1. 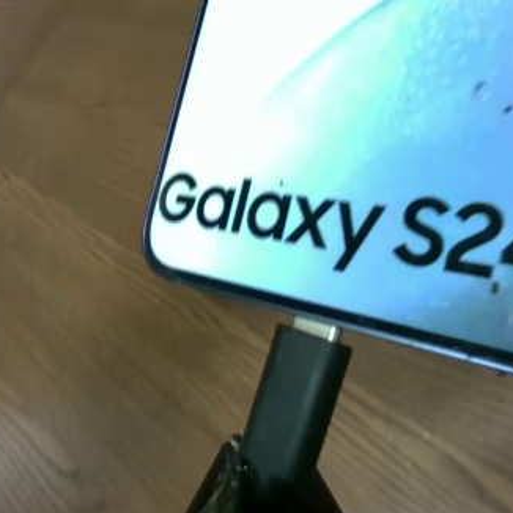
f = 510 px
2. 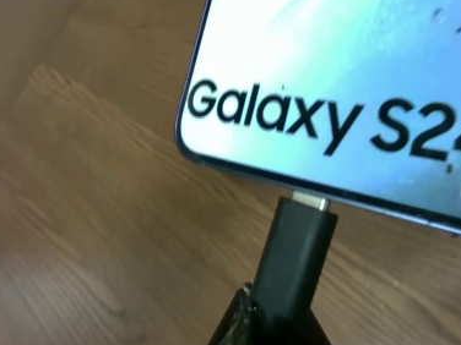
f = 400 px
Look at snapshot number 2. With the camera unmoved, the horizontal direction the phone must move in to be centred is left.
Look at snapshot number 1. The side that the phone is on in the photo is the right.
